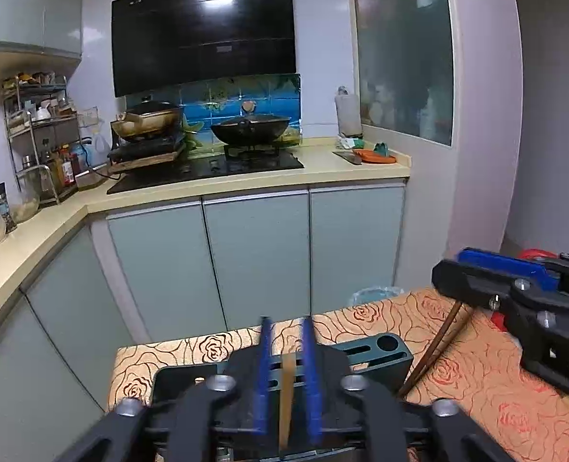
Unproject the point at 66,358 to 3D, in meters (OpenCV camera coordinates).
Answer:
(-0.631, 0.351, 0.622)

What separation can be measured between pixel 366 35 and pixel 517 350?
4.569 feet

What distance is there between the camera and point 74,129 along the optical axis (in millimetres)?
1149

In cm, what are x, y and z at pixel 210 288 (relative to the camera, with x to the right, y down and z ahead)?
(-28.9, 22.3, 111.2)

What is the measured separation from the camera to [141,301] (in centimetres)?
108.6

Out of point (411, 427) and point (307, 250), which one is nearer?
point (411, 427)

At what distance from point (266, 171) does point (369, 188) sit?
0.37 metres

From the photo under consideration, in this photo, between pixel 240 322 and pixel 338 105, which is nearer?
pixel 240 322

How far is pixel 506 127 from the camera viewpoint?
71.5 cm

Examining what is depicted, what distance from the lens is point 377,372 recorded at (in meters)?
0.20

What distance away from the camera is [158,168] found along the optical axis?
1177 millimetres

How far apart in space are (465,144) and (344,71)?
0.88 m

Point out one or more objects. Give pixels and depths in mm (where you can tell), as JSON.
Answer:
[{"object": "grey-teal utensil holder", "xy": [380, 354], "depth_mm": 215}, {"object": "brown chopstick", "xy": [440, 346]}, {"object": "tan chopstick", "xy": [287, 392]}]

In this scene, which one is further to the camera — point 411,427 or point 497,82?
point 497,82

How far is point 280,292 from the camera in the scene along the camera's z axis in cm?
116.7

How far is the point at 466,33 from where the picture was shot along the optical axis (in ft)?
1.91

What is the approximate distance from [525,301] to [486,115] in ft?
2.92

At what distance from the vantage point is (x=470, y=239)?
866 mm
